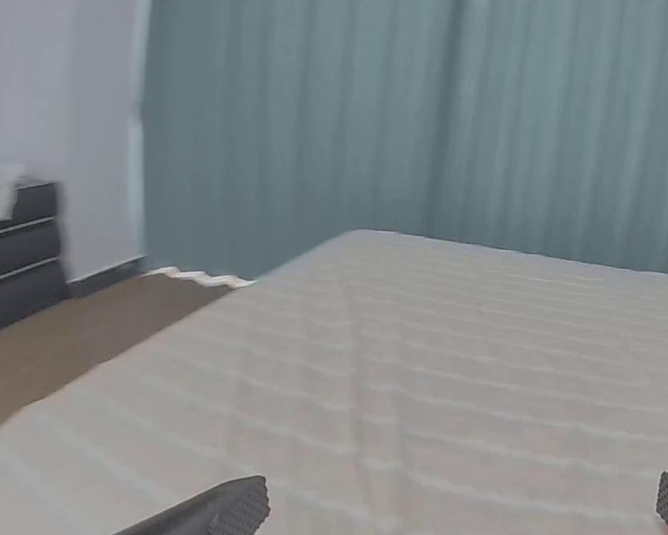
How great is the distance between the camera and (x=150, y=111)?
7.033 feet

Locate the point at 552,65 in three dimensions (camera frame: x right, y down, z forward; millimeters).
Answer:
(816, -816, 1393)

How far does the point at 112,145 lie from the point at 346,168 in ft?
3.989

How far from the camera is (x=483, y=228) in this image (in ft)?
5.516

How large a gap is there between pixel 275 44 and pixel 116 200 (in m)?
1.120

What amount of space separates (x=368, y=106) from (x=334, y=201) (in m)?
0.445

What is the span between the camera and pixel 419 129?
167.0 centimetres

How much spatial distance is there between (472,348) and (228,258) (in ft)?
5.681

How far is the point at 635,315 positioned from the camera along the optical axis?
83.7cm

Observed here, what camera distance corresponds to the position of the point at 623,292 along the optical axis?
1000 mm

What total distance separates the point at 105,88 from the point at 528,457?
230.3cm

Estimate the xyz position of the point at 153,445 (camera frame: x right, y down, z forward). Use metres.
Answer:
(-0.227, 0.208, 0.487)

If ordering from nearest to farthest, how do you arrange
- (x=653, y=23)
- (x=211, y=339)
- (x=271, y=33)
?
1. (x=211, y=339)
2. (x=653, y=23)
3. (x=271, y=33)

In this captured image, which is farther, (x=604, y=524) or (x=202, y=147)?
(x=202, y=147)

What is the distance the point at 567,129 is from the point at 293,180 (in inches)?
48.11

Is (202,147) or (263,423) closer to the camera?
(263,423)

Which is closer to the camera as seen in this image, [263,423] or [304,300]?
[263,423]

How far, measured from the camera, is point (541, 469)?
420 mm

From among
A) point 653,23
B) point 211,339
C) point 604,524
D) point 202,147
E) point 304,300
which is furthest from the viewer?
point 202,147

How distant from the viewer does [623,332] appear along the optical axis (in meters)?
0.752

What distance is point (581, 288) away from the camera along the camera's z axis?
104.2 cm

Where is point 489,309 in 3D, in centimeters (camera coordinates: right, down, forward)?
(34.8, 9.5, 89.6)

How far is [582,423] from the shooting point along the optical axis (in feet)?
1.599
